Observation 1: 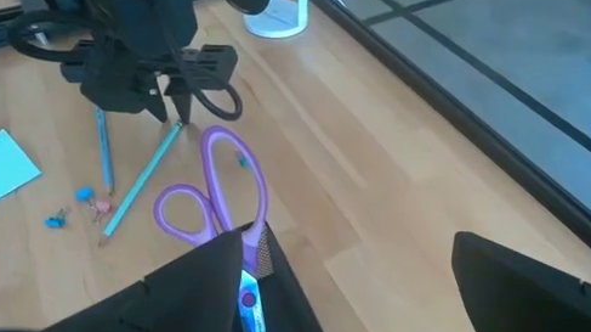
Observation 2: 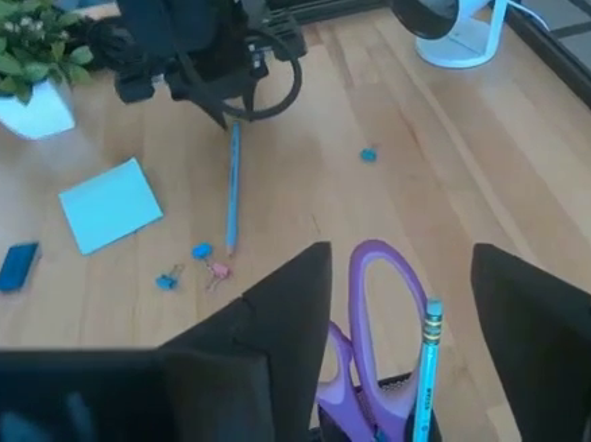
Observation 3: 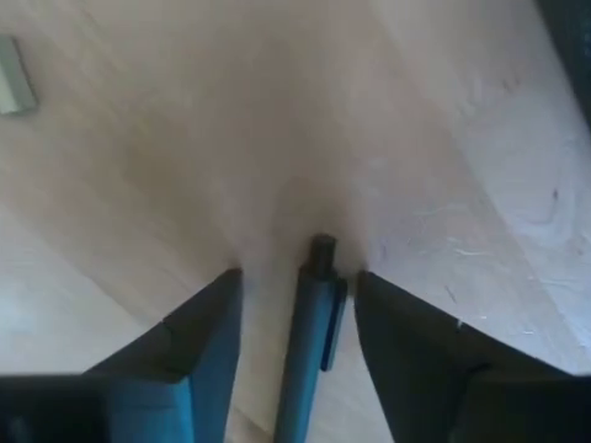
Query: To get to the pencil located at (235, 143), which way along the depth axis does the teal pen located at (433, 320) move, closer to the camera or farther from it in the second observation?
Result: farther
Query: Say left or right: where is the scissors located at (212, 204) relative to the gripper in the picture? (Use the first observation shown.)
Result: left
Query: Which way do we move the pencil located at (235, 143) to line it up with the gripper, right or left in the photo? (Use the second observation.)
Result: right
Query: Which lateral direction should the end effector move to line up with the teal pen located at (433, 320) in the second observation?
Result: right
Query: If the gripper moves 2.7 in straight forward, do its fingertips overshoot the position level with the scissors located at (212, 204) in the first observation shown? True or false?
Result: False
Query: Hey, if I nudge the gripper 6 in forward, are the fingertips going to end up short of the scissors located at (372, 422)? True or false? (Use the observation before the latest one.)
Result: False
